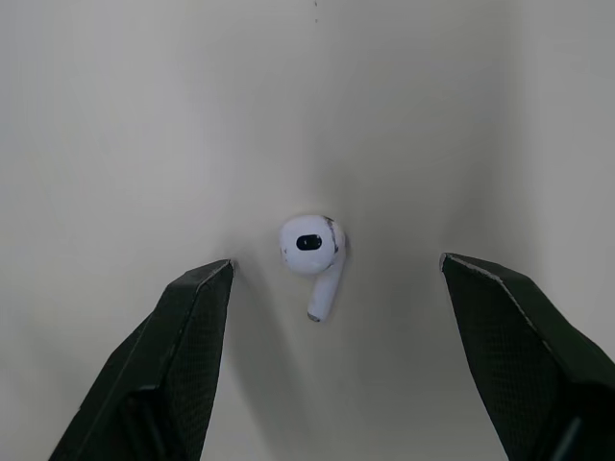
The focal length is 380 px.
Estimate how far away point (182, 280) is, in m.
0.08
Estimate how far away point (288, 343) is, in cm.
12.0
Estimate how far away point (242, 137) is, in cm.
10.1
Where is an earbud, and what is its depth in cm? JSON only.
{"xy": [310, 242], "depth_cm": 10.3}
